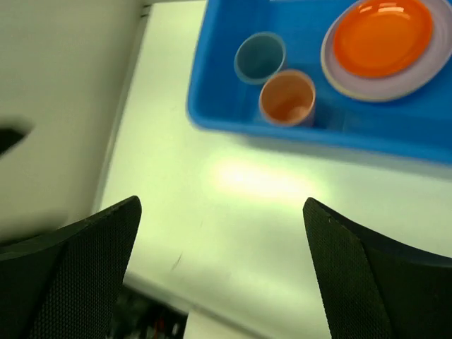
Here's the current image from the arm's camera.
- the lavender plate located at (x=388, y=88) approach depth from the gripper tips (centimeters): 32.2
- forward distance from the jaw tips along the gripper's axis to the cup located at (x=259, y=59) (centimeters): 40.6
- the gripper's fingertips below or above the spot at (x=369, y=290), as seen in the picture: above
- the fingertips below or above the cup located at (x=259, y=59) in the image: below
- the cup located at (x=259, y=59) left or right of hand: right
